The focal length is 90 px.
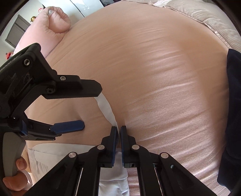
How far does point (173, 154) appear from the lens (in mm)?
105
